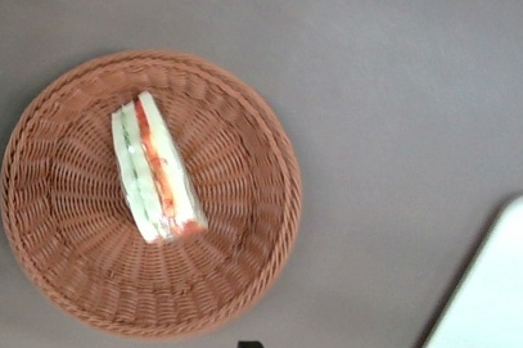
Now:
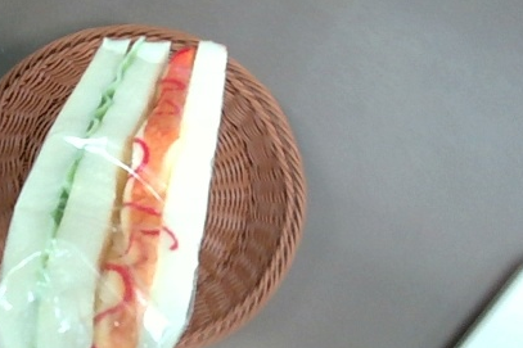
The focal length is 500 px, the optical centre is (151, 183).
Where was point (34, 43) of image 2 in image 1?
[45, 77]
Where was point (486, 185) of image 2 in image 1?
[458, 142]
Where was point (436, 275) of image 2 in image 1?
[427, 227]
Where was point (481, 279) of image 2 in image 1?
[468, 225]
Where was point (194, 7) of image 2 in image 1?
[179, 25]
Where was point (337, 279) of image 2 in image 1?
[340, 244]
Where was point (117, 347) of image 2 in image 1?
moved
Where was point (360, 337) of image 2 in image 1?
[369, 292]
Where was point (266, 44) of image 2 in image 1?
[246, 48]
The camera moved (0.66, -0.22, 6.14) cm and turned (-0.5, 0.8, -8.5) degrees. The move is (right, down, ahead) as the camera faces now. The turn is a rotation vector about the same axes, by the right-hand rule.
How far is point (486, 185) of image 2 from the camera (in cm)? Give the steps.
Match in image 1: (458, 142)
Lens distortion: small
Corrected for the turn = (458, 142) rotated by (0.5, -0.8, 8.5) degrees = (452, 183)
Disparity in x = 452 − 486 = -34 px
Pixels from centre = 452 − 151 = 301 px
Depth = (focal length × move right − pixels from centre × move ahead) / disparity = (500 × 0.66 − 301 × 6.14) / (-34) = (330 − 1848.14) / (-34) = -1518.14 / (-34) = 44.7 cm
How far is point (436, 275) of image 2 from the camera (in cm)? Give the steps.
Match in image 1: (427, 227)
Lens distortion: small
Corrected for the turn = (427, 227) rotated by (0.5, -0.8, 8.5) degrees = (409, 262)
Disparity in x = 409 − 436 = -27 px
Pixels from centre = 409 − 151 = 258 px
Depth = (focal length × move right − pixels from centre × move ahead) / disparity = (500 × 0.66 − 258 × 6.14) / (-27) = (330 − 1584.12) / (-27) = -1254.12 / (-27) = 46.4 cm
